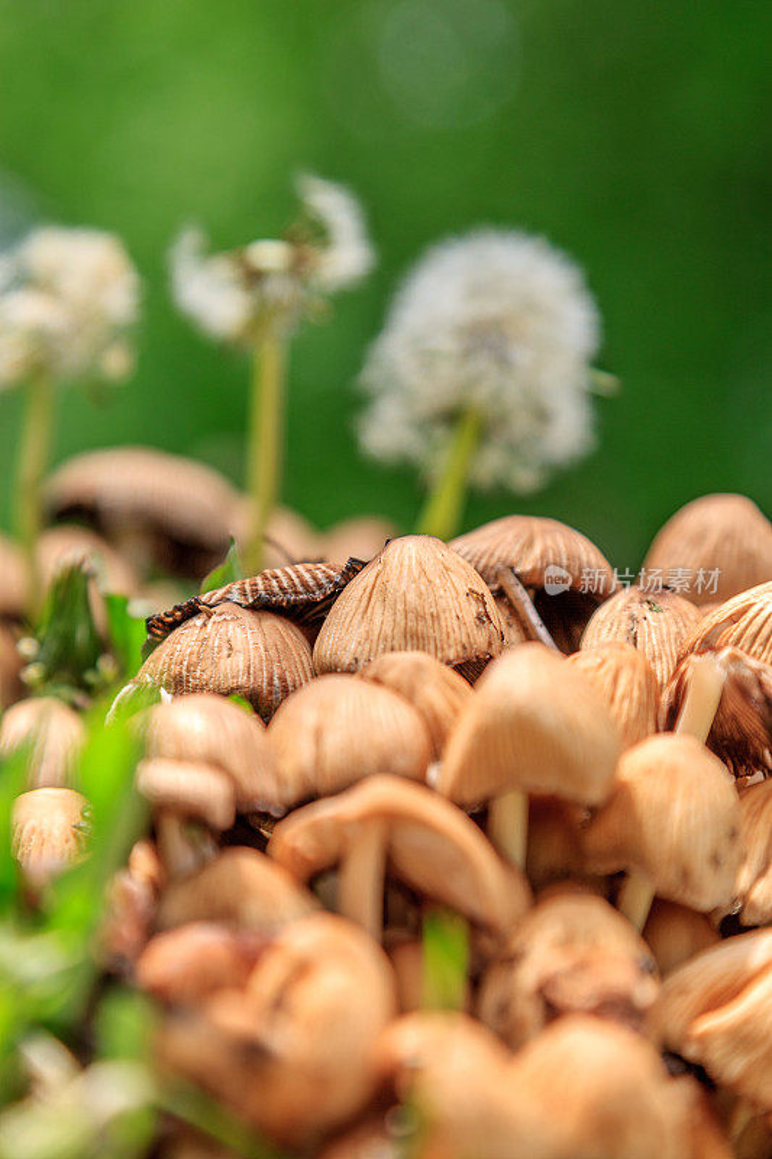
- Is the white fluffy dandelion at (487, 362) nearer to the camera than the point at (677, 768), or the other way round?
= point at (677, 768)
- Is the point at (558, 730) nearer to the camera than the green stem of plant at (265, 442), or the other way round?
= point at (558, 730)
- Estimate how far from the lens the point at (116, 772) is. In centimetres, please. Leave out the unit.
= 12.6
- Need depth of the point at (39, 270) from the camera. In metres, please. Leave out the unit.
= 0.258
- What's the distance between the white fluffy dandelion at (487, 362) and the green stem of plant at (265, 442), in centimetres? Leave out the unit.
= 3.8
